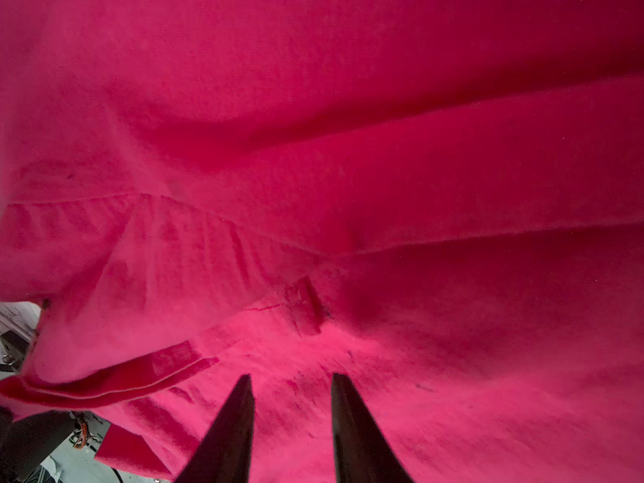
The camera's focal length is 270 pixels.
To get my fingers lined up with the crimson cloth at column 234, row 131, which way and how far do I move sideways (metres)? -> left: 0.020 m
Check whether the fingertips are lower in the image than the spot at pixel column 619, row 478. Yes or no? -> no
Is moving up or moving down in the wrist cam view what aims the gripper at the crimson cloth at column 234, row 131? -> up
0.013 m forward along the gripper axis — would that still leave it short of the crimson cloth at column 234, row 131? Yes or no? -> yes
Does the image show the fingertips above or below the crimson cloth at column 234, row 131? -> below
